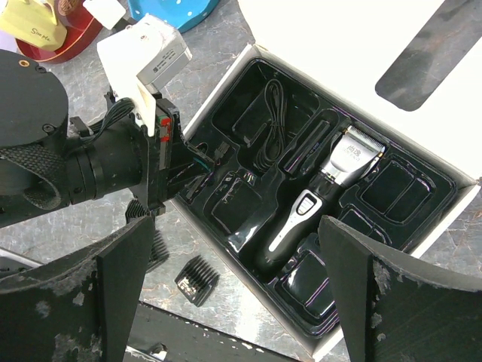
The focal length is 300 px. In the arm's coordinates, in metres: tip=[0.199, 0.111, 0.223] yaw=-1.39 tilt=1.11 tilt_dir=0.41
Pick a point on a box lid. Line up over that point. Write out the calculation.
Box lid: at (343, 43)
Spot straight below the gripper: (307, 230)
Error right in the picture: about 0.050 m
Error up in the picture: about 0.185 m
Picture right, in the arm's axes = (cos(yaw), sin(yaw)) = (cos(-1.39), sin(-1.39)) = (0.180, -0.984)
Picture up, in the arm's axes = (-sin(yaw), cos(yaw)) = (0.984, 0.180)
Move = error right * picture right + error up * picture up = 0.050 * (0.180, -0.984) + 0.185 * (0.984, 0.180) = (0.191, -0.016) m
Goal = tip + move = (0.199, 0.111) + (0.191, -0.016) = (0.390, 0.095) m
Length of the move = sqrt(0.191^2 + (-0.016)^2) = 0.192 m
Lined up before the move (within 0.02 m)? 0.192 >= 0.02, so no
